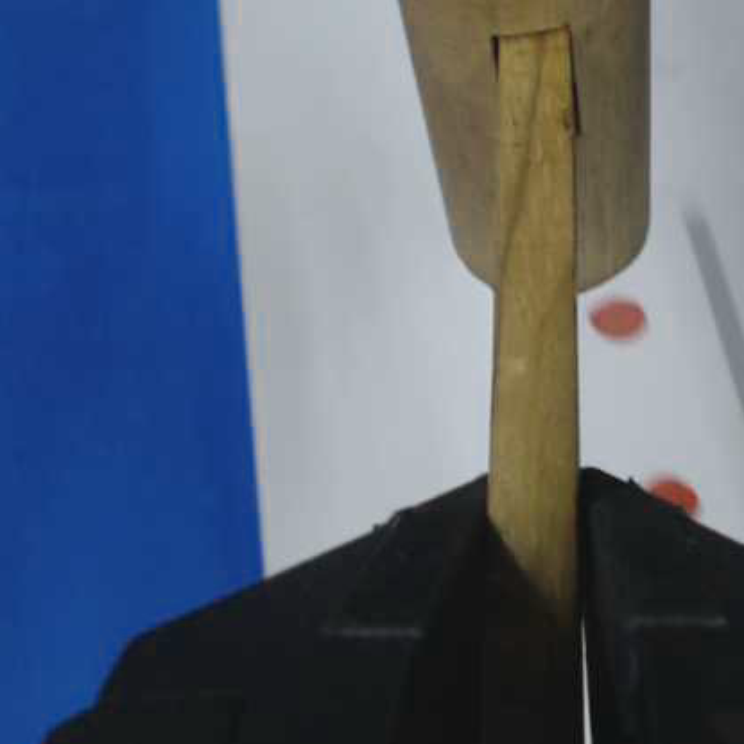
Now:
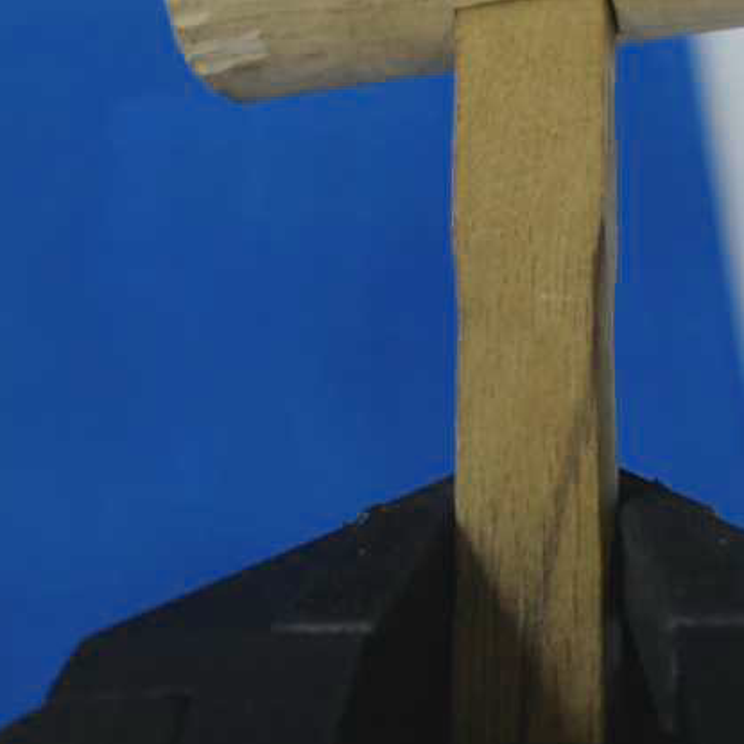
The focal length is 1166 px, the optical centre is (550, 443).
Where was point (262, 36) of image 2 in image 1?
out of view
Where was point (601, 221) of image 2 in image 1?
moved
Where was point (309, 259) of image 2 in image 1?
out of view
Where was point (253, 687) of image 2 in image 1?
on the gripper
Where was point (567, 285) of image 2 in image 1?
moved
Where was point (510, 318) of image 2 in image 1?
moved
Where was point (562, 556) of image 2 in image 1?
moved
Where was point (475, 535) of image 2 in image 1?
moved
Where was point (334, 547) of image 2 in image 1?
on the gripper
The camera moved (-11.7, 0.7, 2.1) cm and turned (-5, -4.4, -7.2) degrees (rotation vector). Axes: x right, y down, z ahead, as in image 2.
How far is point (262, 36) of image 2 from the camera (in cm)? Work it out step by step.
In image 1: out of view, so can't triangulate
Depth: about 14.5 cm
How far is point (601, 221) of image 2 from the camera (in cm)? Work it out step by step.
In image 1: it moved, so can't triangulate
Depth: about 13.0 cm
